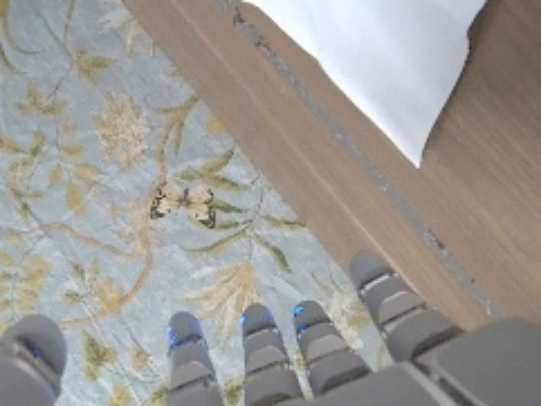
How far does the point at (21, 218) lie from the point of view of this shot? Report lengths in mm.
Answer: 599 millimetres
How far does the point at (468, 95) lie from the point of view of this shot? Report lengths in mm.
Answer: 216 millimetres
How far does the point at (328, 182) lie from the point of view of this shot? Report lengths in mm.
Answer: 427 millimetres
How far does the point at (342, 270) lie from the point of view of this shot? Report lengths in mm.
Answer: 581 millimetres
